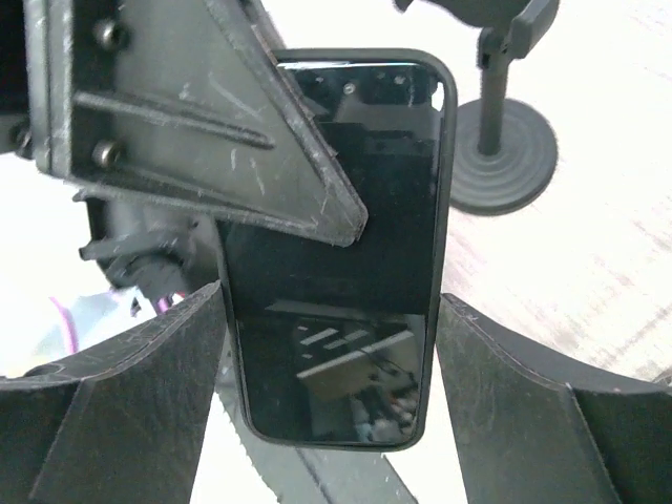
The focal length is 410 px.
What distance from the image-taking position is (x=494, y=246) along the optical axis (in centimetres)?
35.0

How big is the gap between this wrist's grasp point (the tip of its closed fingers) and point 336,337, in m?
0.013

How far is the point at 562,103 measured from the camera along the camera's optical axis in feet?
1.201

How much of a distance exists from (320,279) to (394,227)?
0.101 ft

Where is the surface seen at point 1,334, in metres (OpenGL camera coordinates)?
(-0.408, -0.101, -0.493)

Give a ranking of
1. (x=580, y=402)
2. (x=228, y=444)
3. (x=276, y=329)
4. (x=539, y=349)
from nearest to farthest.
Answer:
(x=580, y=402), (x=539, y=349), (x=276, y=329), (x=228, y=444)

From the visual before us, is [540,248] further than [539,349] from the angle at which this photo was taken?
Yes

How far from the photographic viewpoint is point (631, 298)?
1.012 ft

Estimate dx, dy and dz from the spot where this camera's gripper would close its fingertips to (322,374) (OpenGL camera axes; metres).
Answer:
(-0.003, -0.028, -0.004)

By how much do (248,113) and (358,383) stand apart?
0.333 feet

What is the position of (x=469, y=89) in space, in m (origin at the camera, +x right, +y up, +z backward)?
(0.128, 0.157, -0.397)

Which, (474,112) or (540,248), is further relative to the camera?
(474,112)

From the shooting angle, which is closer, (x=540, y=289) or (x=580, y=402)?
(x=580, y=402)

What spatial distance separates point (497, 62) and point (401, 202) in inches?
6.76

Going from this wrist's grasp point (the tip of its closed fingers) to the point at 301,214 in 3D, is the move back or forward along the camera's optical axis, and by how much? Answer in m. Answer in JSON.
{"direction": "back", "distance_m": 0.029}

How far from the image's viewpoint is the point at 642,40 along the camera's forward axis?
14.19 inches

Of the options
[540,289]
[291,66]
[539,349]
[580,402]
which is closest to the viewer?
[580,402]

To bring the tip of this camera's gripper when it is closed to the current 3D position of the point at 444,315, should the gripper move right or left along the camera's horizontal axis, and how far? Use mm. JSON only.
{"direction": "right", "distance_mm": 37}

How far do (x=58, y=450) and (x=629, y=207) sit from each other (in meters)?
0.388

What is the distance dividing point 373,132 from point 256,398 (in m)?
0.111

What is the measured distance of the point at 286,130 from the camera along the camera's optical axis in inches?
4.37

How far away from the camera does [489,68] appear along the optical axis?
25.2cm

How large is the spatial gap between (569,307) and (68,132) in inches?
13.35

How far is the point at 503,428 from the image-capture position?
8.6 centimetres

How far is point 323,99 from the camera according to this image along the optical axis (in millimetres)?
115

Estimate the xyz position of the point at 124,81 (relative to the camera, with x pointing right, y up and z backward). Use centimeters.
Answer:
(-5.5, 4.4, -10.6)

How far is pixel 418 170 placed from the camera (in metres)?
0.121
